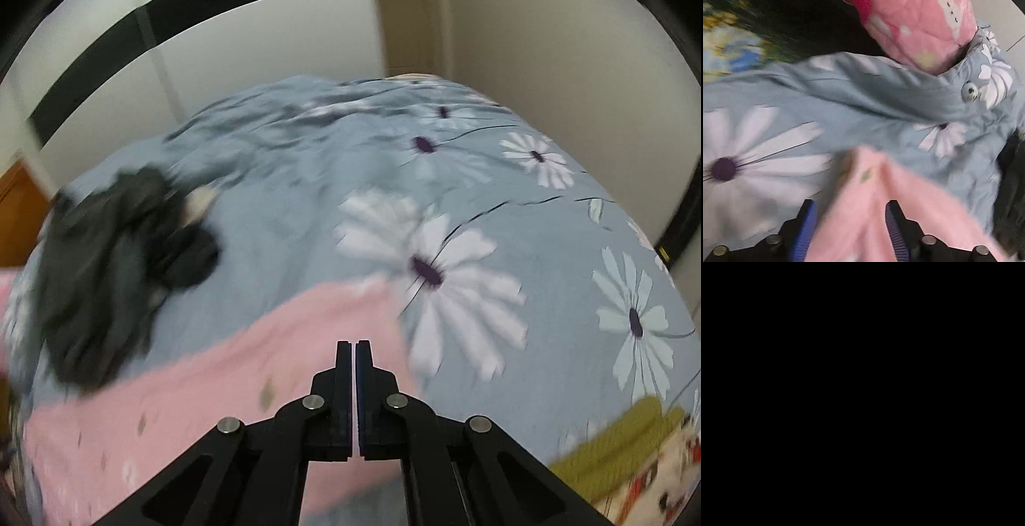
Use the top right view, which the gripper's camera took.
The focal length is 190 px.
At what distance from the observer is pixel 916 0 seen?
212 mm

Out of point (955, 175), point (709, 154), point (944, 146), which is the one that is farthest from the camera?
point (944, 146)

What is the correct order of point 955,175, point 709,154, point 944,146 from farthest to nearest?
point 944,146 > point 955,175 > point 709,154

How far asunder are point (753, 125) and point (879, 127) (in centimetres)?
17.6

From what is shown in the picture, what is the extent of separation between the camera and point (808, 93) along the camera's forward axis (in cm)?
26.2

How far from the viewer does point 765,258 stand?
0.053 m

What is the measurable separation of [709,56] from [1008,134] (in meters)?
0.699

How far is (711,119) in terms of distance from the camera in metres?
0.185

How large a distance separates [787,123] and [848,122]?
0.276 feet

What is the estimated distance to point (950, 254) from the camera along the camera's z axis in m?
0.060

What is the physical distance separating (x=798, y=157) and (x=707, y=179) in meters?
0.118

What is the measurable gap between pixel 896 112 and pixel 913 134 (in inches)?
1.64

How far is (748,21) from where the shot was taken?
1.069 feet

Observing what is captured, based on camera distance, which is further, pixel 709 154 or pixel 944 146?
pixel 944 146

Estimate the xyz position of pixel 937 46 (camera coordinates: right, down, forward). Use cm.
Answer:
(11.5, -13.3, 25.7)

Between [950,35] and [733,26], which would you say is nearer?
[950,35]

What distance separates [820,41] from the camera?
375 millimetres

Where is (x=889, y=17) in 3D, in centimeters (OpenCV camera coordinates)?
(3.8, -15.8, 22.5)

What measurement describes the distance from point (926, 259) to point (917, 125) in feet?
0.793

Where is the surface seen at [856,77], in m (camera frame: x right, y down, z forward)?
(-0.010, -0.077, 0.262)

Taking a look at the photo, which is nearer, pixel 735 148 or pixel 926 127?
pixel 735 148

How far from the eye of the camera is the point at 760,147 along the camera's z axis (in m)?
0.202

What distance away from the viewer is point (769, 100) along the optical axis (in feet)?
0.759
